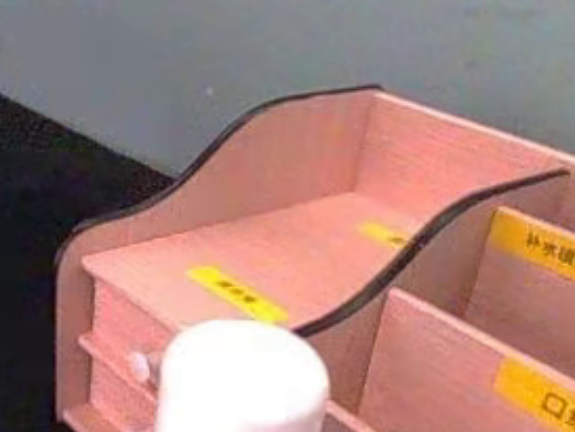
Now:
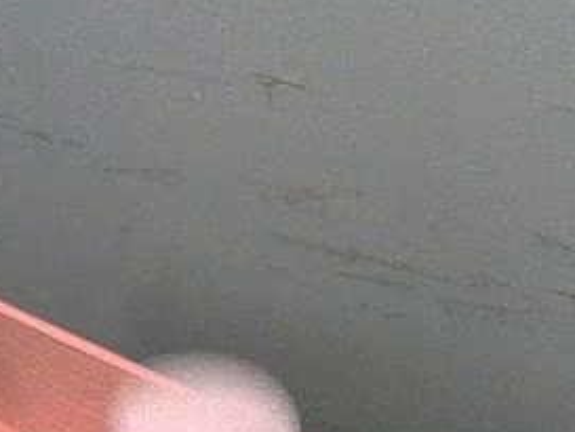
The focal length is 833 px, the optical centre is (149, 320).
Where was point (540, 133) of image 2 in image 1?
out of view
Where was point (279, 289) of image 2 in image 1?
out of view
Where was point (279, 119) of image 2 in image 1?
out of view
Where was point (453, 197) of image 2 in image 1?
out of view
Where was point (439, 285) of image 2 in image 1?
out of view
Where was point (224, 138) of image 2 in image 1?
out of view
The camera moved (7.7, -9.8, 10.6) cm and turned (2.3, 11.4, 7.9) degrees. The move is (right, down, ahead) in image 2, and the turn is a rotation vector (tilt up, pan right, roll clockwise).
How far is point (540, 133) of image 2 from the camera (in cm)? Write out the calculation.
Same point in image 1: out of view, so can't triangulate
Depth by eye: about 26.1 cm
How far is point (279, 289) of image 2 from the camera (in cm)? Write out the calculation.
Same point in image 1: out of view, so can't triangulate
Depth by eye: about 34.2 cm
